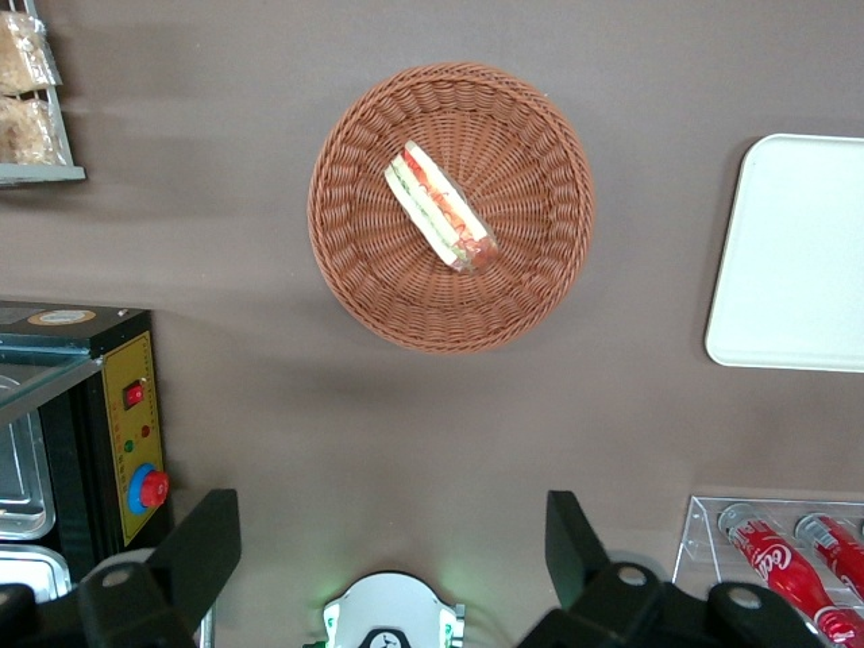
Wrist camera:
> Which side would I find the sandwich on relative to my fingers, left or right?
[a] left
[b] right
b
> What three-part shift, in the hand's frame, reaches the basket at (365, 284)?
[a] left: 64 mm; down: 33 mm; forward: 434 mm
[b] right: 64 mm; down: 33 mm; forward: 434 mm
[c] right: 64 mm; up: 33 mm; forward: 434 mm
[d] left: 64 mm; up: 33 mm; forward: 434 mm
d
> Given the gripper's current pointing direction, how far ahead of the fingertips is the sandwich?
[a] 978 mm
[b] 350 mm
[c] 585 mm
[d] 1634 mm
b
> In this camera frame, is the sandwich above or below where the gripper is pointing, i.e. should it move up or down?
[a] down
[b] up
b
